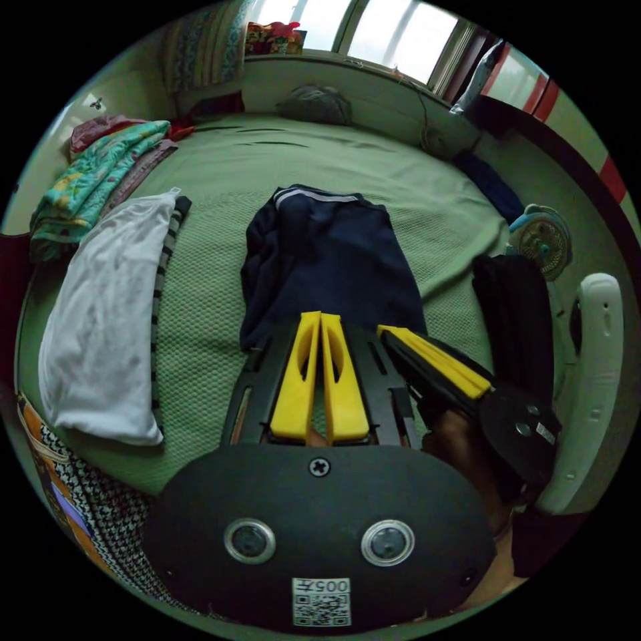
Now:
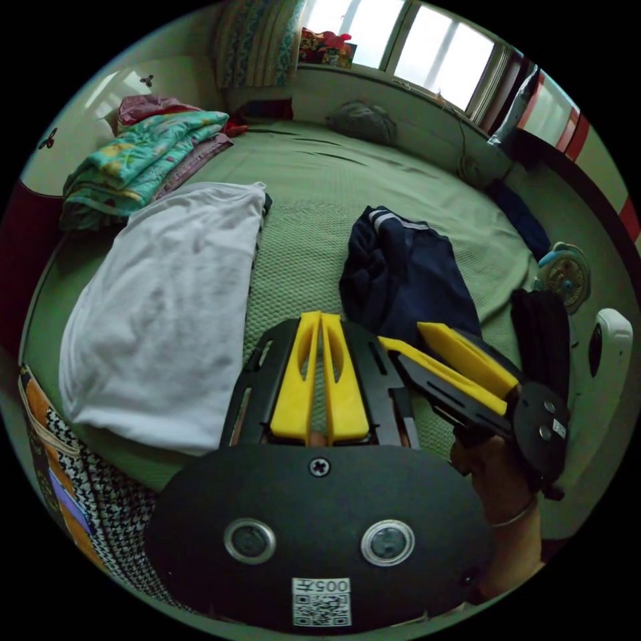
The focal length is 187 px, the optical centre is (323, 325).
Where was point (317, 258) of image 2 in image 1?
[224, 251]
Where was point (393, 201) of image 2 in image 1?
[329, 178]
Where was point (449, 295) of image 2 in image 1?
[377, 268]
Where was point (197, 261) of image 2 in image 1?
[116, 276]
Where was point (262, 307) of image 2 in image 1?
[170, 307]
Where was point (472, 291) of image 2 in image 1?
[416, 261]
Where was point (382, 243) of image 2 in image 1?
[279, 223]
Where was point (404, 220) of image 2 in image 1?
[323, 194]
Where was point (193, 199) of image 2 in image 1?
[119, 219]
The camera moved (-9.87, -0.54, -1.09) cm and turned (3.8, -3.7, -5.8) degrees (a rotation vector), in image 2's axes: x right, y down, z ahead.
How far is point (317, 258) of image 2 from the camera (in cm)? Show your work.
Same point in image 1: (224, 251)
Lens distortion: too large to triangulate
Depth by eye ≈ 23.9 cm
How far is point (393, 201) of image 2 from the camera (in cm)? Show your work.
Same point in image 1: (329, 178)
Lens distortion: too large to triangulate
Depth by eye ≈ 35.6 cm
